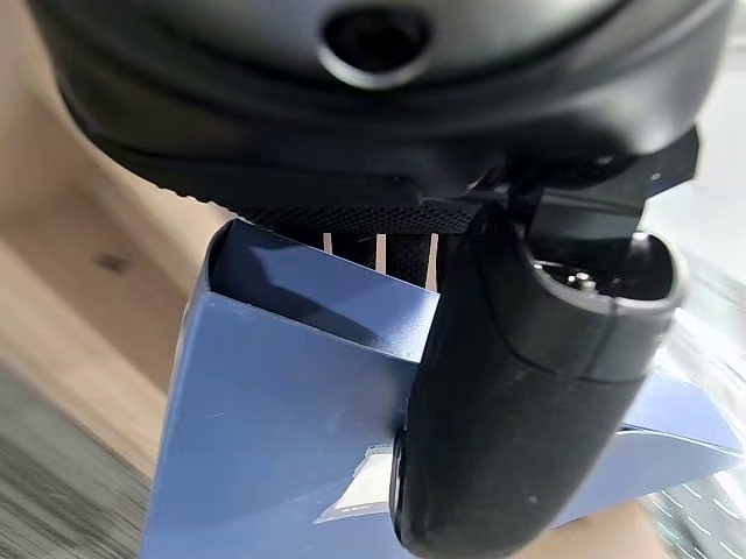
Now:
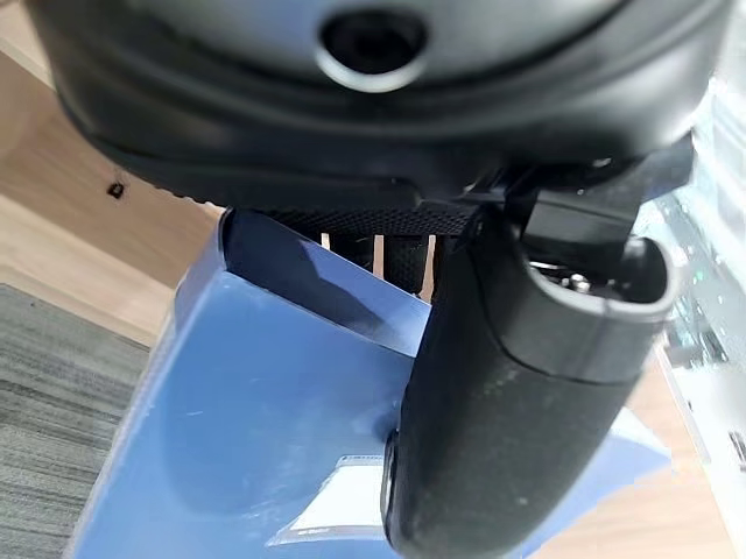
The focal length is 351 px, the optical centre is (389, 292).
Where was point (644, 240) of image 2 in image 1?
on the gripper
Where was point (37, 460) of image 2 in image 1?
out of view
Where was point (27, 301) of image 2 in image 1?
out of view
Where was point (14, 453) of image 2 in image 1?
out of view
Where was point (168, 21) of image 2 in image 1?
on the gripper
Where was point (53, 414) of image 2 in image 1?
out of view
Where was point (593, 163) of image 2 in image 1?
on the gripper
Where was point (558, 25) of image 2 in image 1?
on the gripper
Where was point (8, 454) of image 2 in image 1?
out of view
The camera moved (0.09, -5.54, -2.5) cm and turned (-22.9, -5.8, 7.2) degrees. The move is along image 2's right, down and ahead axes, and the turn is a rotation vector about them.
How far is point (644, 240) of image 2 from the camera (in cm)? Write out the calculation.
Match in image 1: it moves with the camera, so can't triangulate
Depth by eye ≈ 6.1 cm
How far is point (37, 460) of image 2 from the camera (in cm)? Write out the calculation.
Match in image 1: out of view, so can't triangulate
Depth by eye ≈ 38.2 cm
